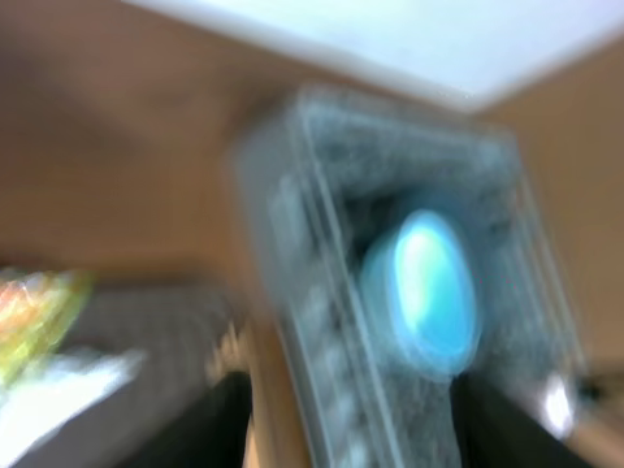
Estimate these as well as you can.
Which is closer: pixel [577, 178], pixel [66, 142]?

pixel [66, 142]

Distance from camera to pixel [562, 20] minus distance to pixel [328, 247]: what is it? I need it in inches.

11.7

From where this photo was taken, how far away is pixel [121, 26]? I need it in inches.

14.7

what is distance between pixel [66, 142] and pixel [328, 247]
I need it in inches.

8.0

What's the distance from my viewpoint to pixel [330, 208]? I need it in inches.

13.1

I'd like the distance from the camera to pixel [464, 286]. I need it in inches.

17.8

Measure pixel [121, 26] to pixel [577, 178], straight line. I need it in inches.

29.1

